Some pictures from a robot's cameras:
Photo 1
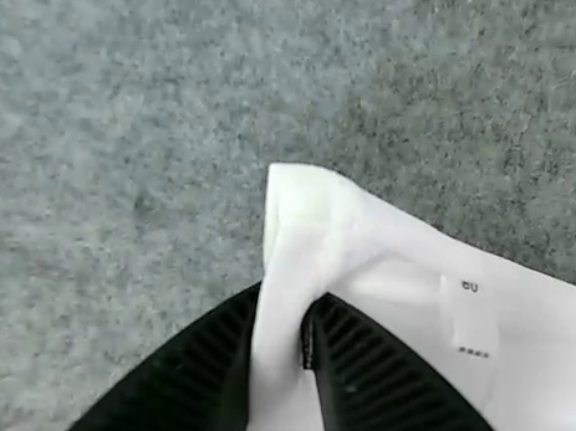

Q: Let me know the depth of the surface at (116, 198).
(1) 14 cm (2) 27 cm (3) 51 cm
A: 1
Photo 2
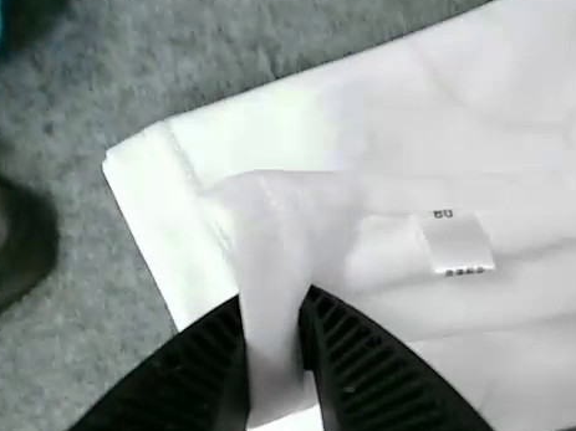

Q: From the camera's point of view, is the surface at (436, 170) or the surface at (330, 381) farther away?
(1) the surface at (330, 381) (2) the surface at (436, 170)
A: 2
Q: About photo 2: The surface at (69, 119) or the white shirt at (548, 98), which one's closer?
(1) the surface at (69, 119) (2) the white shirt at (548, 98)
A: 2
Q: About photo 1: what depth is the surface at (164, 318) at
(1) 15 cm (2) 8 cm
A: 1
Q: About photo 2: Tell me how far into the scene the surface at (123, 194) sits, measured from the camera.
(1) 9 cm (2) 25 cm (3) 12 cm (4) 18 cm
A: 4
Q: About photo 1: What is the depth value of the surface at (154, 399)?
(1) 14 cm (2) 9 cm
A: 2
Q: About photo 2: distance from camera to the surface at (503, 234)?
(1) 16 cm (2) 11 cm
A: 1
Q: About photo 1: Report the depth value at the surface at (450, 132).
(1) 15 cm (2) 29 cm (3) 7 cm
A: 1
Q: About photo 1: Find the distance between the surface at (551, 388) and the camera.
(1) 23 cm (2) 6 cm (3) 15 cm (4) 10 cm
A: 3
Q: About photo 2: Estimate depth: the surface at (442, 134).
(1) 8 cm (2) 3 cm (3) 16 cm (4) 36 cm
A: 3
